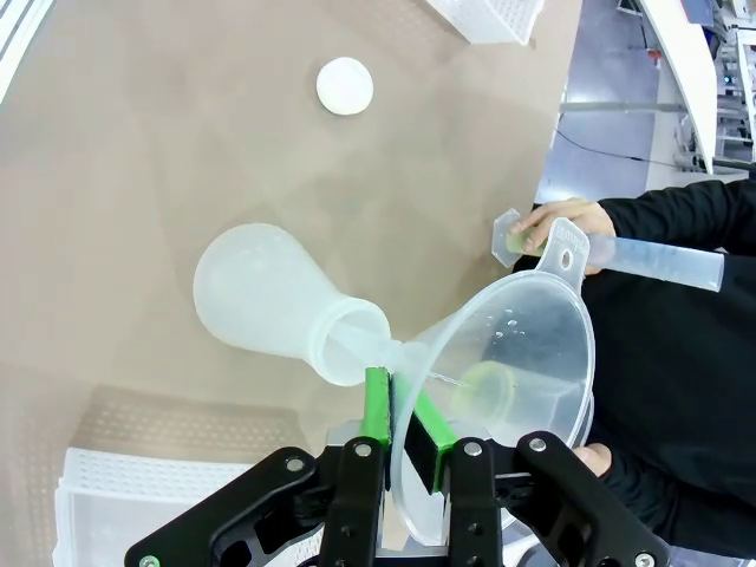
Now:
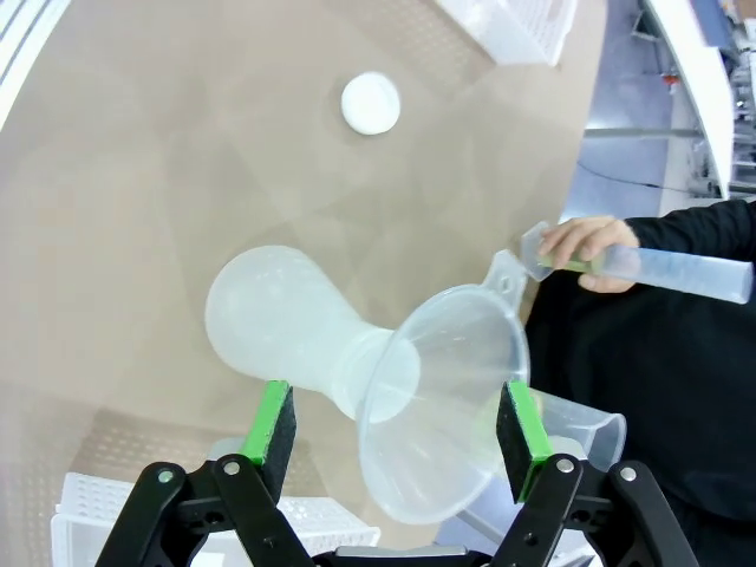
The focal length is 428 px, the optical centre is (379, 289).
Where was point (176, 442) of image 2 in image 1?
[170, 414]
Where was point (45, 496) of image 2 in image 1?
[47, 472]
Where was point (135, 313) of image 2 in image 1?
[127, 293]
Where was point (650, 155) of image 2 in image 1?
[635, 129]
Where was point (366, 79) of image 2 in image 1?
[340, 63]
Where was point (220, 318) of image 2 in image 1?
[207, 294]
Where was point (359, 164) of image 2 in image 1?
[335, 145]
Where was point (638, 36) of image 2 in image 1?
[623, 10]
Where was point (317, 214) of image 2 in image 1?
[295, 193]
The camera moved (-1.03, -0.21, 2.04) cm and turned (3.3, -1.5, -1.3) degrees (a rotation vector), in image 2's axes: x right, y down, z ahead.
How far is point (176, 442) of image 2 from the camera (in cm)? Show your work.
Same point in image 1: (170, 414)
Lens distortion: too large to triangulate
Estimated depth ~ 30.9 cm
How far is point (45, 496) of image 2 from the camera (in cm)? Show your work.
Same point in image 1: (47, 472)
Lens distortion: too large to triangulate
Estimated depth ~ 24.1 cm
